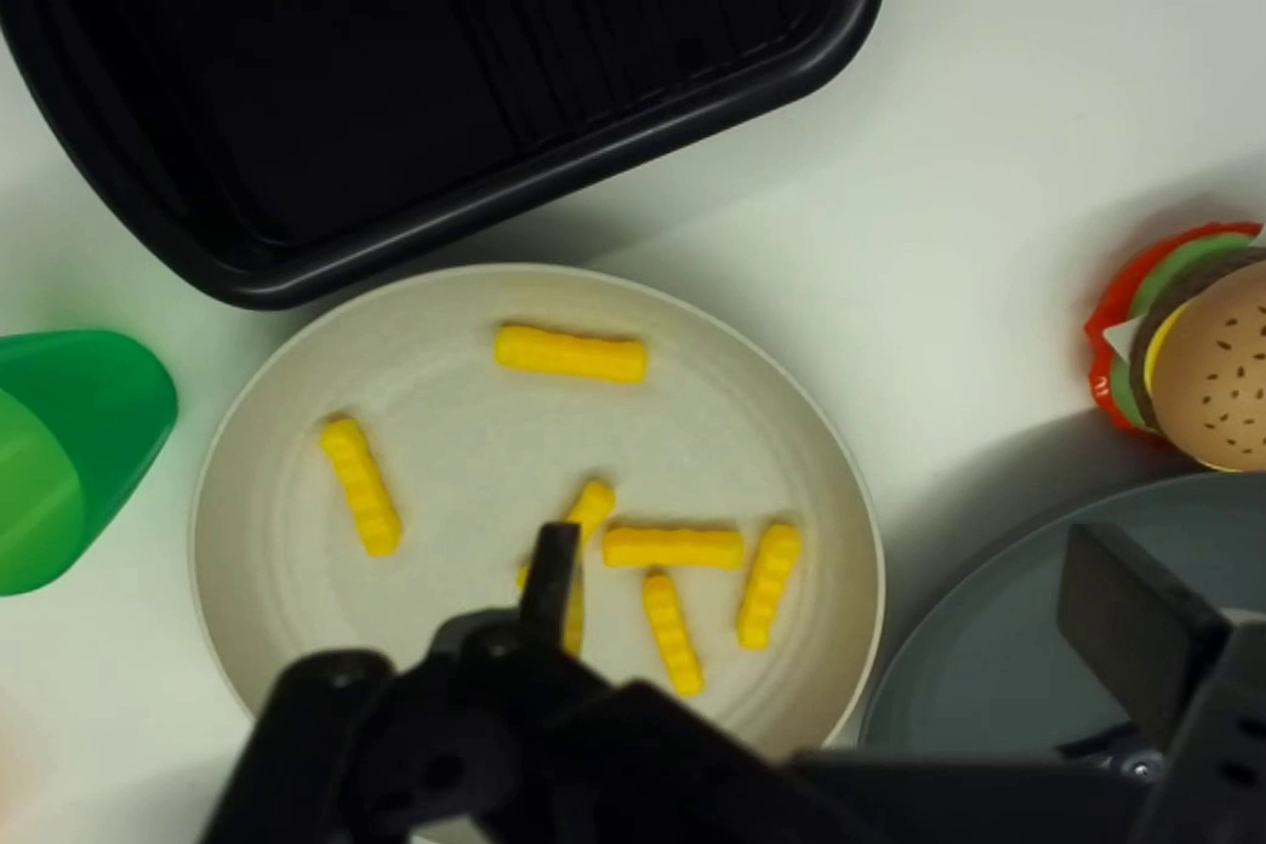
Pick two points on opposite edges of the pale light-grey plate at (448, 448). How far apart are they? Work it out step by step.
Actual size: about 24.0 cm
Opposite edges: (203, 470), (875, 529)
Size in pixels = sqrt((875 - 203)^2 + (529 - 470)^2) = 675 px
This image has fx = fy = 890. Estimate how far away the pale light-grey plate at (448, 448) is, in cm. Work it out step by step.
Distance = focal length * actual size / size in pixels = 890 * 24.0 / 675 = 31.6 cm
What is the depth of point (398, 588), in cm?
36.1
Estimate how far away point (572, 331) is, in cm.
31.6
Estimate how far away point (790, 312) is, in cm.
31.6
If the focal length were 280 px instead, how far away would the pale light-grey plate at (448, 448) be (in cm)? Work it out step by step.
Distance = focal length * actual size / size in pixels = 280 * 24.0 / 675 = 10.0 cm
